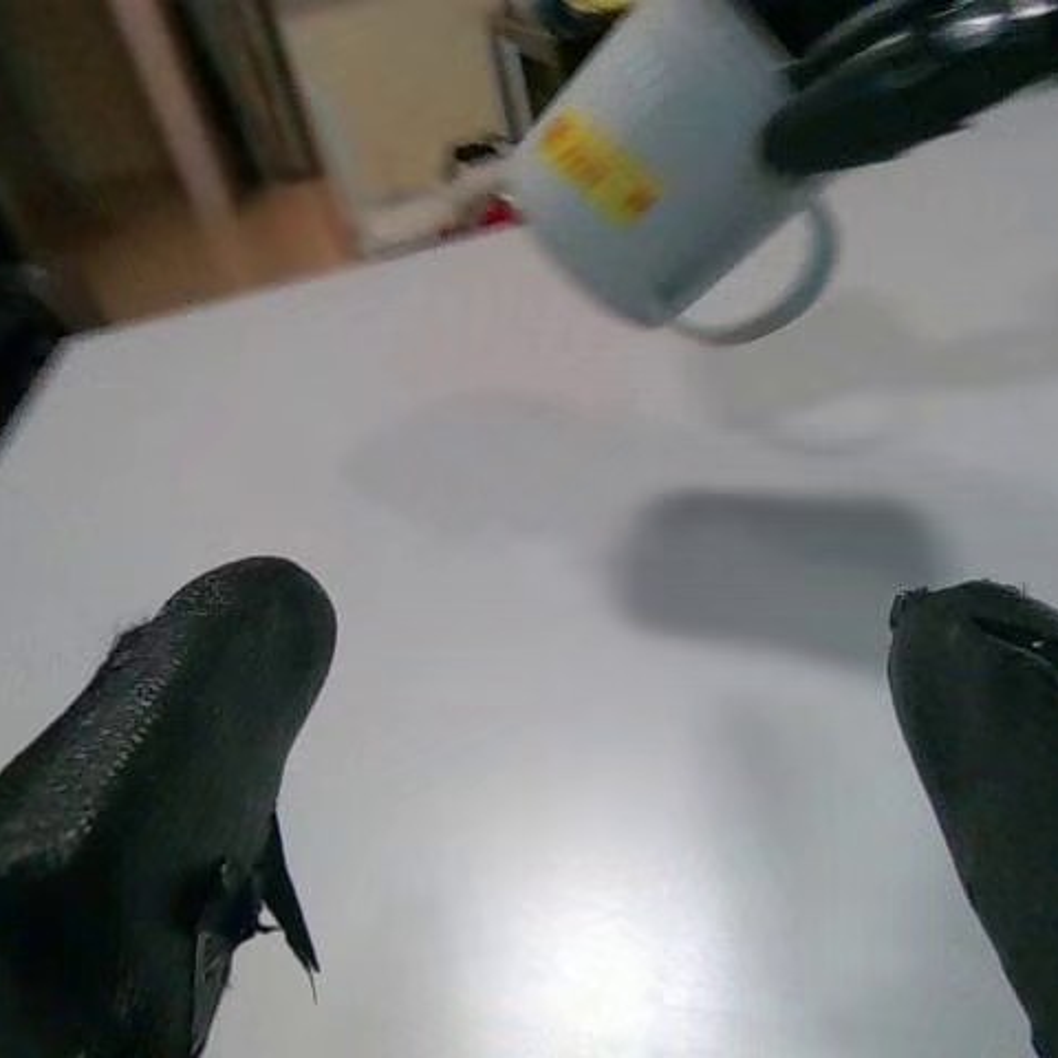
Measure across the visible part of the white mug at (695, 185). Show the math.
Physical span: about 7.4 cm
Edges: (597, 295), (788, 82)
Span in the image = sqrt((788 - 597)^2 + (295 - 82)^2) = 286 px
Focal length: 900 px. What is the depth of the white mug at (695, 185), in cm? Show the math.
Depth = focal length * physical span / span in the image = 900 * 7.4 / 286 = 23.3 cm
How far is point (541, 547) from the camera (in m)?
0.334
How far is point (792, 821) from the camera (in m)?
0.228
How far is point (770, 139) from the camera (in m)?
0.228
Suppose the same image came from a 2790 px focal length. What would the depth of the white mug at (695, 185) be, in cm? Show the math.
Depth = focal length * physical span / span in the image = 2790 * 7.4 / 286 = 72.2 cm
